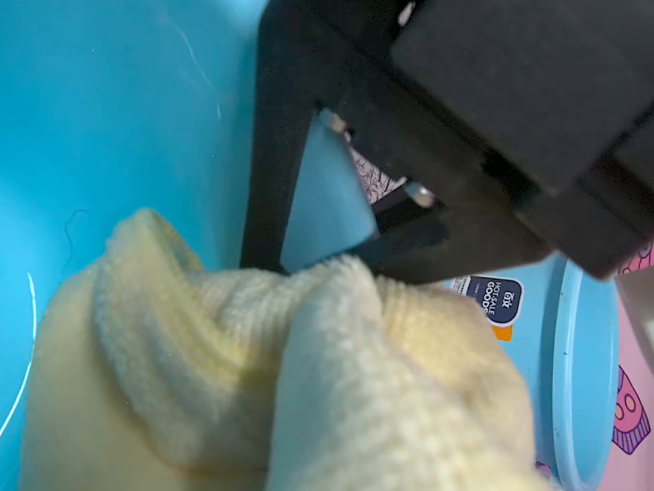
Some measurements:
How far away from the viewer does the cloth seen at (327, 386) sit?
61 mm
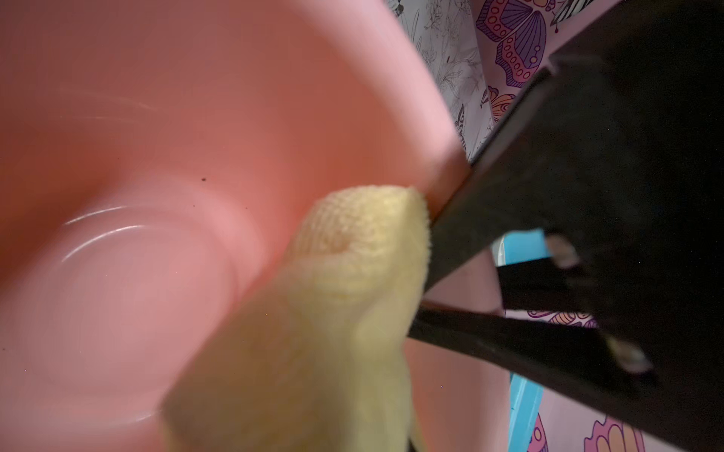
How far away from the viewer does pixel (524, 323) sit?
74 mm
